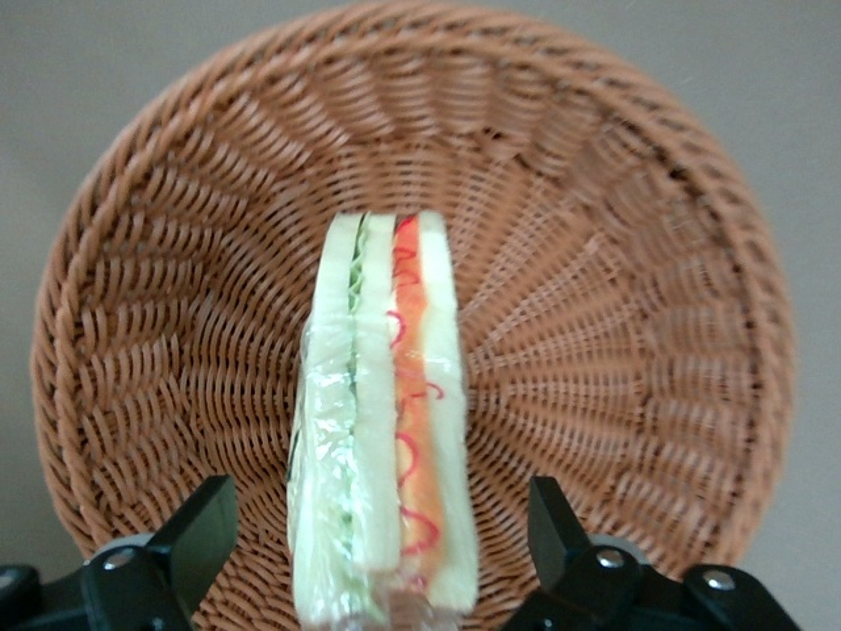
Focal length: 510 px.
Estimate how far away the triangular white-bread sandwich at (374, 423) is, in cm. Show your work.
True size ≈ 5.4 cm
Edge pixels: (292, 430), (465, 417)
Apparent size = sqrt((465 - 292)^2 + (430 - 417)^2) = 173 px
Depth = focal length * true size / apparent size = 510 * 5.4 / 173 = 15.9 cm
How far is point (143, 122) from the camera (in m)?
0.176
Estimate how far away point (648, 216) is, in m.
0.212
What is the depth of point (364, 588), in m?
0.127
